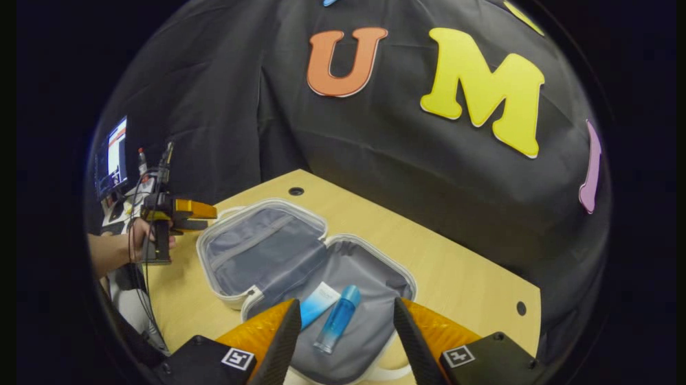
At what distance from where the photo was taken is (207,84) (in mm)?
621

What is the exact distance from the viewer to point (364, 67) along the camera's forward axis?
1.820ft

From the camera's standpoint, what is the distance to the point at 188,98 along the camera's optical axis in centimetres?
64.6

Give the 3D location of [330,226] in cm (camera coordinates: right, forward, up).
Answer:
(-3.1, 57.3, -9.9)

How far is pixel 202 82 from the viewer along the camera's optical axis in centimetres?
61.8

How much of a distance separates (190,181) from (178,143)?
0.20m

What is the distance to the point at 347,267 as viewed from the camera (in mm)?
419

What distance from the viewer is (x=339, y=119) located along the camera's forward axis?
652 mm

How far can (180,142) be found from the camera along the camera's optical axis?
2.396 ft

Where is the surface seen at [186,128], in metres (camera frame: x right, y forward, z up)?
(-0.607, 0.703, 0.320)

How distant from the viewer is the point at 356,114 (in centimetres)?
63.5
